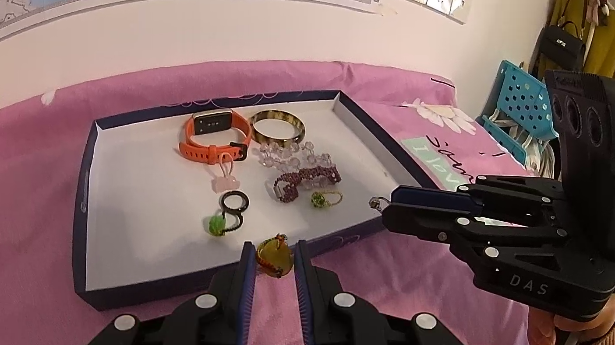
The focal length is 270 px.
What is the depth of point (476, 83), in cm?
58.5
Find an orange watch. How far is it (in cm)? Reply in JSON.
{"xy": [213, 120], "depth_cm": 26.7}
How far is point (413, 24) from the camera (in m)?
0.39
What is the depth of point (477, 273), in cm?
9.0
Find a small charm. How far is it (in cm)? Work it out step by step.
Position in the image: (274, 255)
Endpoints: (267, 239), (283, 275)
Apparent span = √((283 − 267)² + (275 − 239)²) = 39 px
True span ≈ 1.9 cm
Distance = focal length × true span / apparent span = 270 × 1.9 / 39 = 13.2 cm
